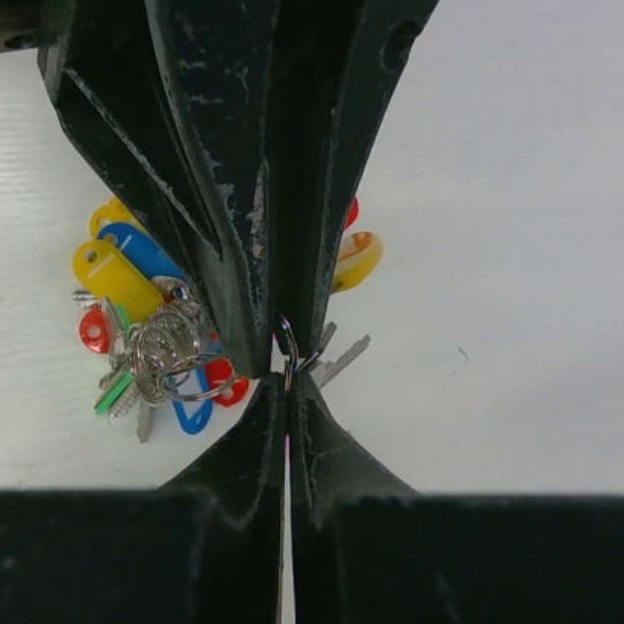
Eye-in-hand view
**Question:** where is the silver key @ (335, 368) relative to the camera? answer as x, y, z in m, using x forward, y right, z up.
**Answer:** (0.305, 0.020, -0.027)

